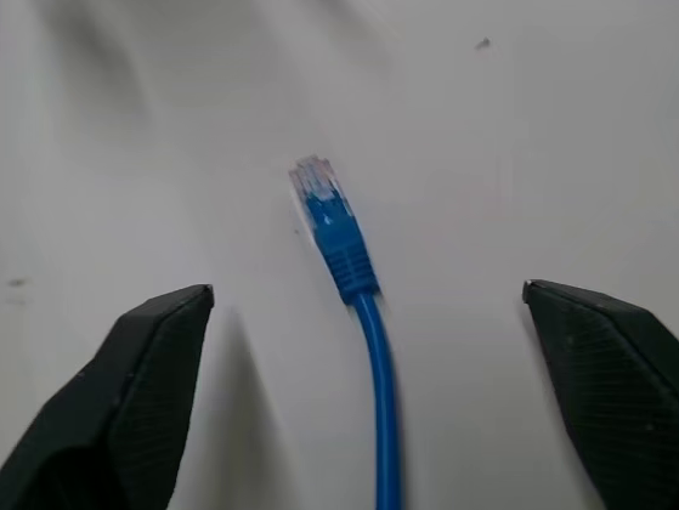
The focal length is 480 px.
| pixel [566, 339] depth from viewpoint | 8.6 centimeters |
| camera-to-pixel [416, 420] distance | 10.3 centimeters |
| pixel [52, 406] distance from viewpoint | 5.9 centimeters |
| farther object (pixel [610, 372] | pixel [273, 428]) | pixel [273, 428] |
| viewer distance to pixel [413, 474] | 9.8 centimeters |
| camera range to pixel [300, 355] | 11.2 centimeters |
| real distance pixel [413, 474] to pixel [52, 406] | 6.9 centimeters |
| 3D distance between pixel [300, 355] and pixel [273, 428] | 1.7 centimeters |
